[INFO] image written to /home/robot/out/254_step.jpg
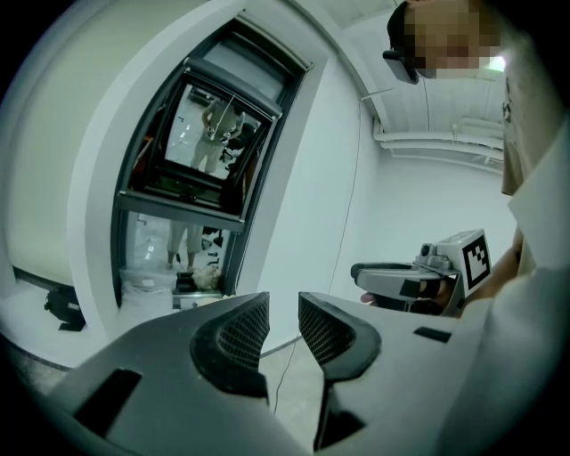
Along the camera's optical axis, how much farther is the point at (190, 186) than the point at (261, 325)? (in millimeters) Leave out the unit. 935
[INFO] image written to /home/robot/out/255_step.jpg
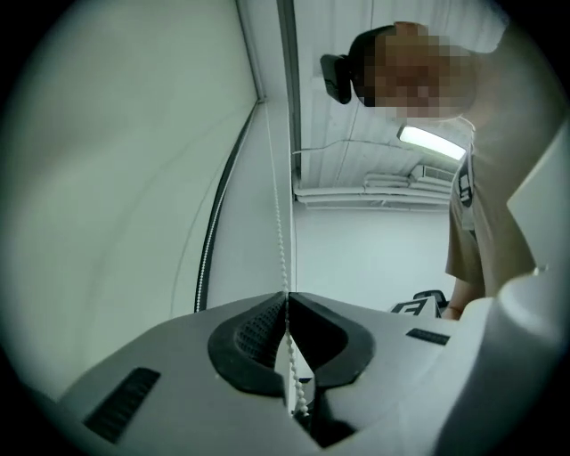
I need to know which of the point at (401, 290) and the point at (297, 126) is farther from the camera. point at (401, 290)
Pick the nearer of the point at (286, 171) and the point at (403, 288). point at (286, 171)
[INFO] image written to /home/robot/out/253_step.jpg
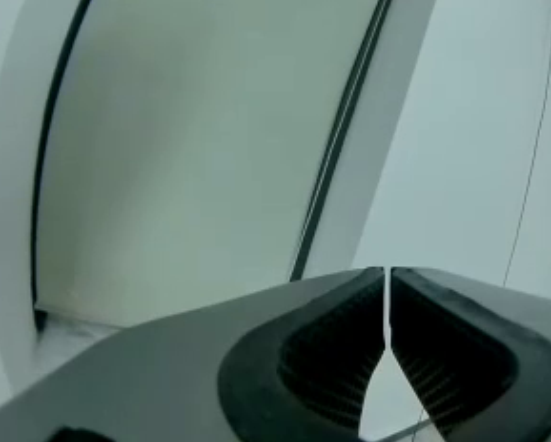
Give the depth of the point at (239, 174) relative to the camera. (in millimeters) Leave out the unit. 839
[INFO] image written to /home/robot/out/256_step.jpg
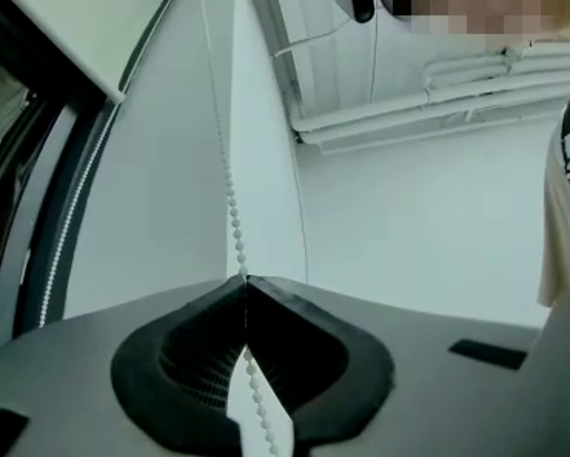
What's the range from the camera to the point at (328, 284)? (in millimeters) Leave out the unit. 1663
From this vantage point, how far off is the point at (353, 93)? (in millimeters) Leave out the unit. 1693
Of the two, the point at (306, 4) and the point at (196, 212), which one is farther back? point at (306, 4)
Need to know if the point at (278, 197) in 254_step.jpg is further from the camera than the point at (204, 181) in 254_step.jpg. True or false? False.
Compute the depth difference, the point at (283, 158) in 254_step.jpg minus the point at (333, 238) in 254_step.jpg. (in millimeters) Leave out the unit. -333
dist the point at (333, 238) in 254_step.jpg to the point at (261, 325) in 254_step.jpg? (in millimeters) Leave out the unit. 1091
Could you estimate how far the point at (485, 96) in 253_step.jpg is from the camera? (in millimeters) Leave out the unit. 649
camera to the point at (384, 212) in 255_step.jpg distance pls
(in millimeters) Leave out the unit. 2053
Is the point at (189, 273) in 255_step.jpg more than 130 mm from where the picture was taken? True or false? True.
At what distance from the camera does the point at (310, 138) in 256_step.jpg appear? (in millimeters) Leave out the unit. 1618
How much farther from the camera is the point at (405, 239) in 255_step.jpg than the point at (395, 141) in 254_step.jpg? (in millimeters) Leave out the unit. 614
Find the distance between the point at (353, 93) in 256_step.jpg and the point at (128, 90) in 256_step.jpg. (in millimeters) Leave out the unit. 1820
